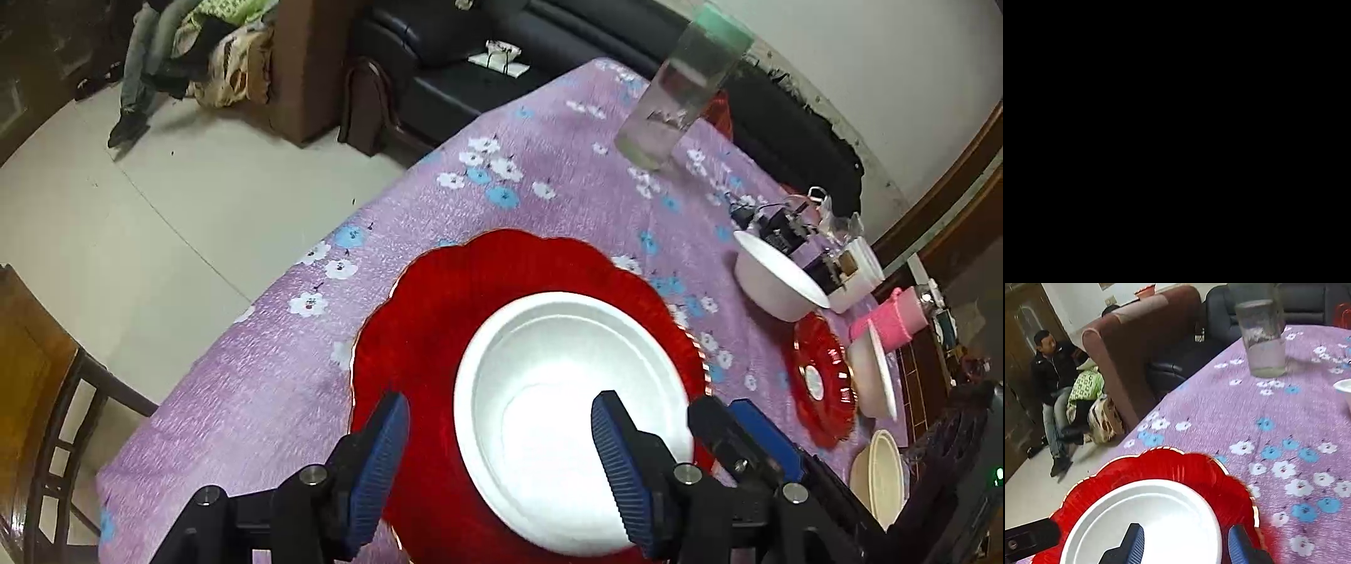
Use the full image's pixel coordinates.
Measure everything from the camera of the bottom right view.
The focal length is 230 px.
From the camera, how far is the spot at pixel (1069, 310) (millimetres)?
Roughly 2584 mm.
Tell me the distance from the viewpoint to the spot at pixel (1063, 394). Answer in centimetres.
195.2 cm or so.
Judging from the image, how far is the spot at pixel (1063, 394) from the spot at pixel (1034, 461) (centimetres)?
roughly 99.7 cm
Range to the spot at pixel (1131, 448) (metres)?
0.312 m from the camera.
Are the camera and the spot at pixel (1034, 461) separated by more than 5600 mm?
No
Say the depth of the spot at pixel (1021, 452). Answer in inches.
Around 96.8 in.
